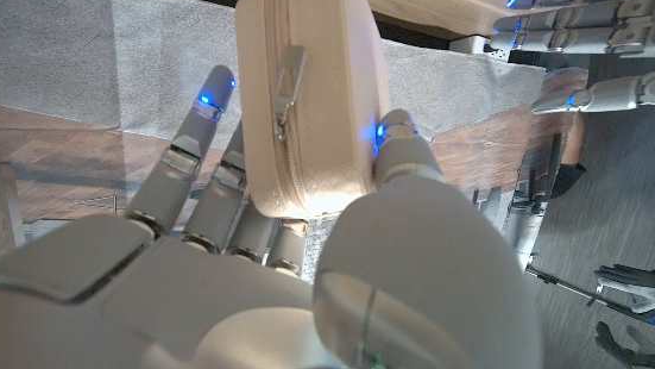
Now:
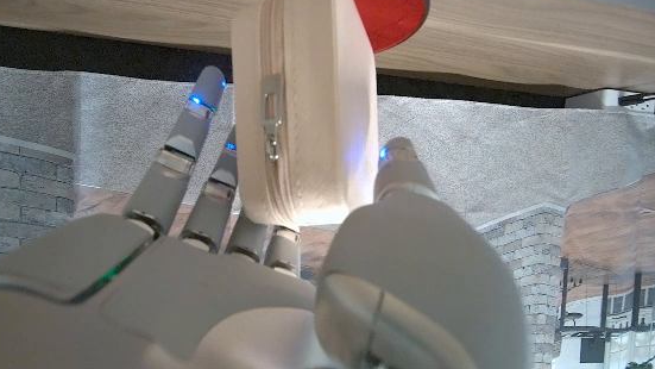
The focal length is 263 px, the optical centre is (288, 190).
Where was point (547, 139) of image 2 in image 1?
[425, 77]
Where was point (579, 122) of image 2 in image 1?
[450, 63]
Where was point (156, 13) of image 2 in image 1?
out of view
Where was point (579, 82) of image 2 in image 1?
[456, 26]
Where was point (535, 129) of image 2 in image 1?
[417, 67]
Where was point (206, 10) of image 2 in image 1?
out of view
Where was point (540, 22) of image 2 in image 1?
out of view
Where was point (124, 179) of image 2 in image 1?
out of view
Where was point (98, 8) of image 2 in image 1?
out of view
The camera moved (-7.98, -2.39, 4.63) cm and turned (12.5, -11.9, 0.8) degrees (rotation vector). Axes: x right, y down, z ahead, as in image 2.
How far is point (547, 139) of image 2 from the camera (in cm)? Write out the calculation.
Match in image 1: (425, 77)
Lens distortion: small, but non-square pixels can throw off triangulation
Estimated depth ≈ 53.5 cm
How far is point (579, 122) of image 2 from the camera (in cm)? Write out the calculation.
Match in image 1: (450, 63)
Lens distortion: small, but non-square pixels can throw off triangulation
Estimated depth ≈ 54.2 cm
